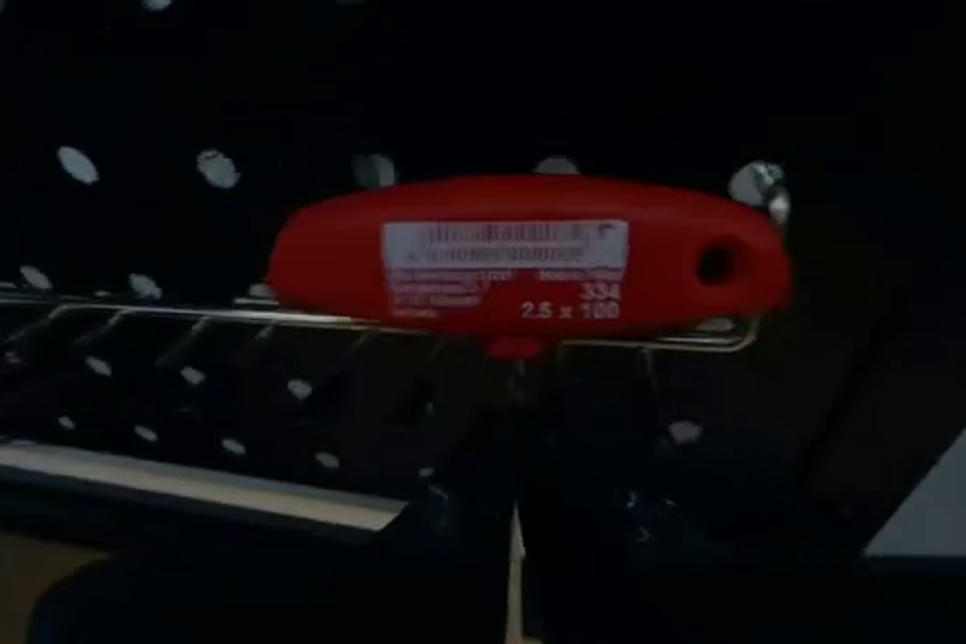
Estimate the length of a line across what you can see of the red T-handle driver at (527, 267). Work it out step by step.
True size ≈ 2.9 cm
Edge pixels: (527, 177), (527, 357)
Apparent size = 357 - 177 = 180 px
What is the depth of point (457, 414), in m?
0.145
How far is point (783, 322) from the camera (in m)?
0.103
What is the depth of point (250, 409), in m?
0.163
